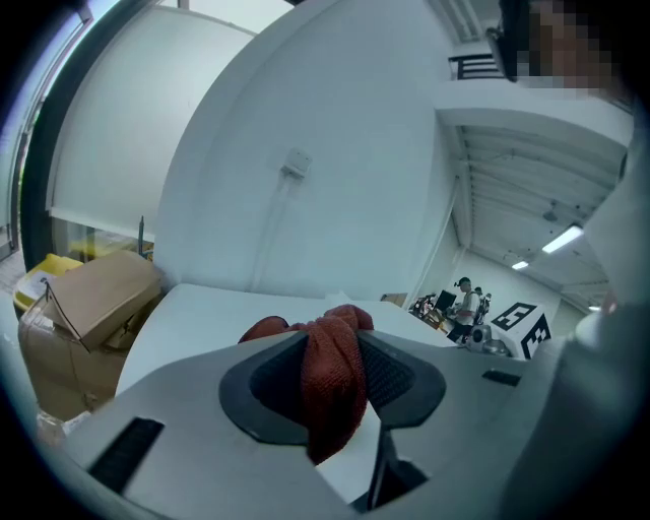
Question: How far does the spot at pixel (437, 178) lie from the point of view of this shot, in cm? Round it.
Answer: 120 centimeters, roughly.

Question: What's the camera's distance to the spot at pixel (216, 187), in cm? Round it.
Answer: 38 centimeters or so.

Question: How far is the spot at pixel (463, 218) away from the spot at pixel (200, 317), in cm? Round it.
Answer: That's roughly 404 centimeters.

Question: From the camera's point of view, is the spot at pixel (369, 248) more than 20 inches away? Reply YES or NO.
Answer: YES

